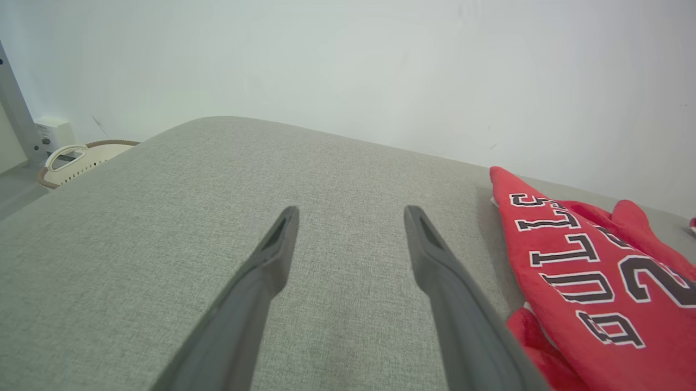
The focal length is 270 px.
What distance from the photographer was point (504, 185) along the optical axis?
277 millimetres

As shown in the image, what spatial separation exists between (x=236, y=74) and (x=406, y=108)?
389 mm

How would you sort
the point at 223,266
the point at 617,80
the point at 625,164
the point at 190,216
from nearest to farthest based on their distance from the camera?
the point at 223,266 < the point at 190,216 < the point at 617,80 < the point at 625,164

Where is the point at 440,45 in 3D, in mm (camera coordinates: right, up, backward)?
(185, 324, -517)

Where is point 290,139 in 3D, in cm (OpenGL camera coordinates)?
(-8.6, 10.1, -39.2)

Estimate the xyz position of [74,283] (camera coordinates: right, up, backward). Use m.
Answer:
(-0.182, -0.052, -0.164)

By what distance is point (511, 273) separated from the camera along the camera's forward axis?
22.8cm

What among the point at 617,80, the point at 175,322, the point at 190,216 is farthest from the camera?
the point at 617,80

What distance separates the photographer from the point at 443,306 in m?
0.069

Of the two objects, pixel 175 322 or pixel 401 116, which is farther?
pixel 401 116

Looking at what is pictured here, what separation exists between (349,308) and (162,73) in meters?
0.702

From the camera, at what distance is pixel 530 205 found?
244 mm

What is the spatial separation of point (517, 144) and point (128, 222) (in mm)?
709

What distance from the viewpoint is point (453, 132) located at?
59.9 centimetres

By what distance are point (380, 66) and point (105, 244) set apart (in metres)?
0.543

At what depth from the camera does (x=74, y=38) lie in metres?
0.559

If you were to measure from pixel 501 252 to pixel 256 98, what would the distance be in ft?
1.909

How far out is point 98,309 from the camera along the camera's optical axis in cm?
15.5

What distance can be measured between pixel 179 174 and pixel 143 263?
11.9cm

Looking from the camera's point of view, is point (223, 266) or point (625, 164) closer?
point (223, 266)

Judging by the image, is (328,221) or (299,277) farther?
(328,221)

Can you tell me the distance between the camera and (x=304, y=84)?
57.7cm

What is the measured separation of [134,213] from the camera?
21.8cm
